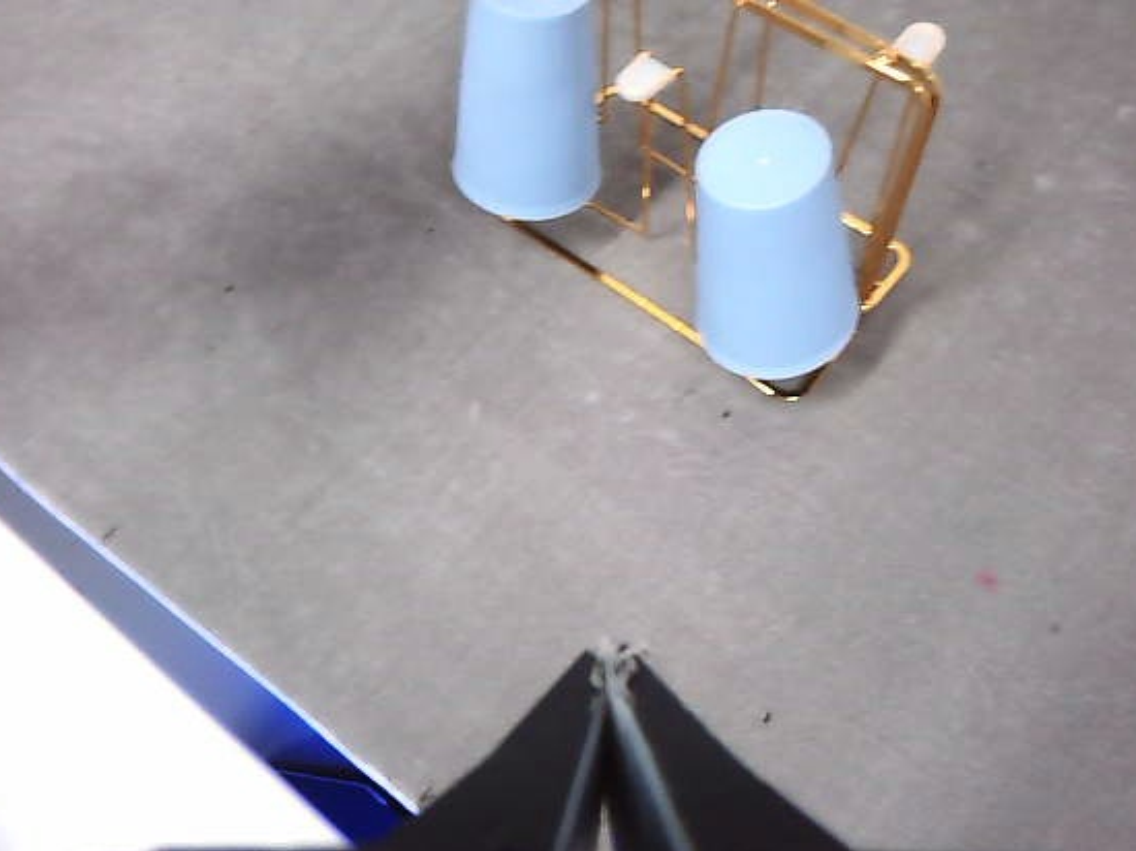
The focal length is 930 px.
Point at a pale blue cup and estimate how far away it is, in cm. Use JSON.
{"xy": [525, 143], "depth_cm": 45.0}
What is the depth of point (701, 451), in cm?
49.7
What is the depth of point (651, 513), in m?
0.483
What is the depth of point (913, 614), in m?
0.459
